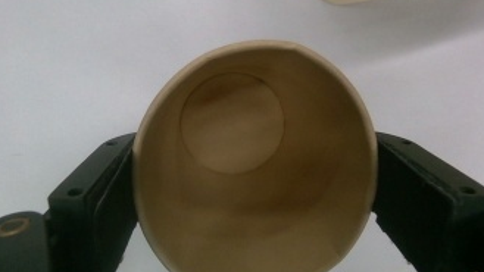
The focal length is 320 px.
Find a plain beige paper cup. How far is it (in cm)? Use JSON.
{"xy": [255, 149], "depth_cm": 16.5}
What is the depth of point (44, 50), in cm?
21.4
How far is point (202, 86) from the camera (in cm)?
15.8
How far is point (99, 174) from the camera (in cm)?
7.0
